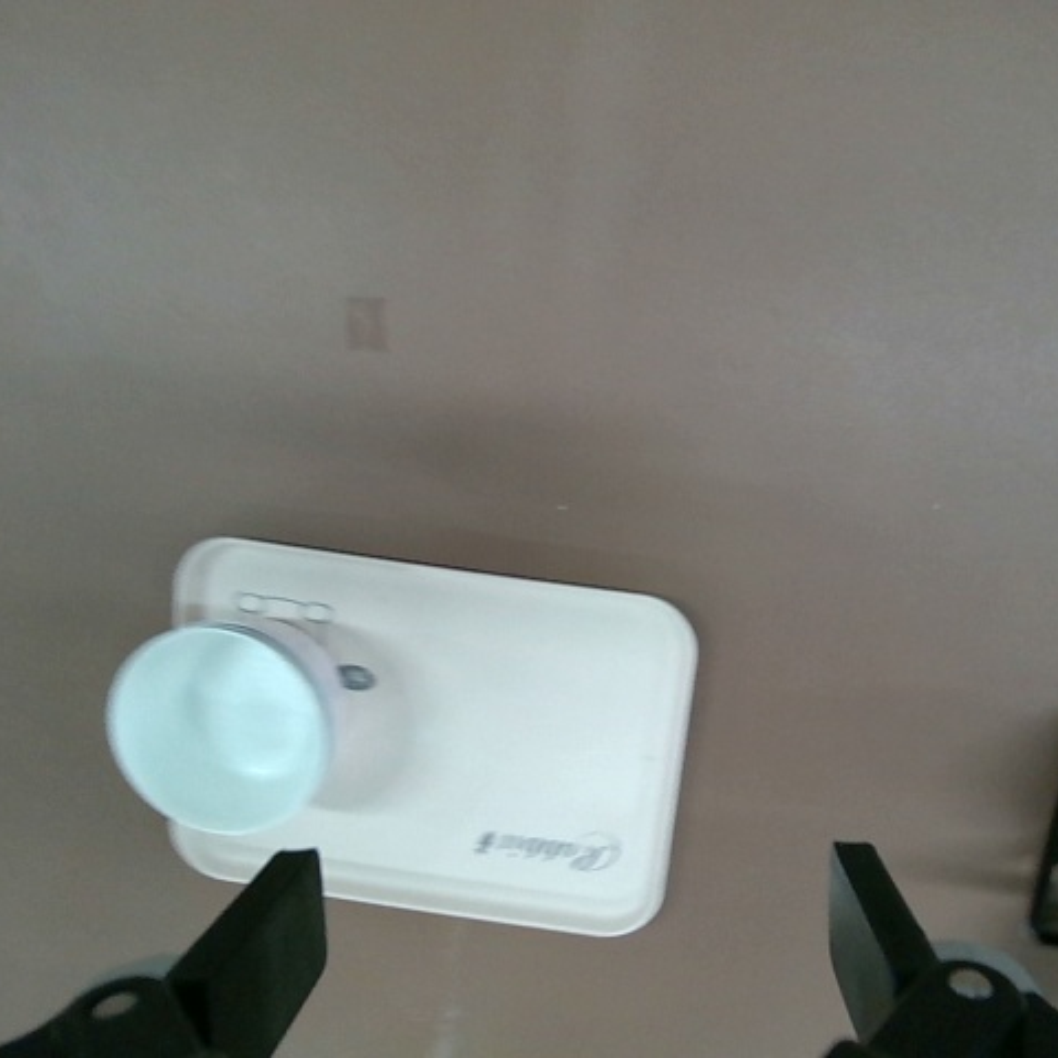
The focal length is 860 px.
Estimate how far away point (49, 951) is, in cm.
56.5
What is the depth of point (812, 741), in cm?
50.4
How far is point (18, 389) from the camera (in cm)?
49.3
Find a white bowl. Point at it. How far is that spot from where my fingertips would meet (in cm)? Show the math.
Where the fingertips would meet: pixel (581, 861), depth ~ 16.4 cm
White bowl: pixel (219, 730), depth ~ 50.8 cm
Ahead = object depth - fingertip depth = 50.8 - 16.4 = 34.4 cm
Right of the fingertips ~ -23.8 cm
Down from the fingertips ~ 5.3 cm
Distance = sqrt(ahead**2 + right**2 + down**2) = sqrt(34.4**2 + (-23.8)**2 + 5.3**2) = 42.2 cm
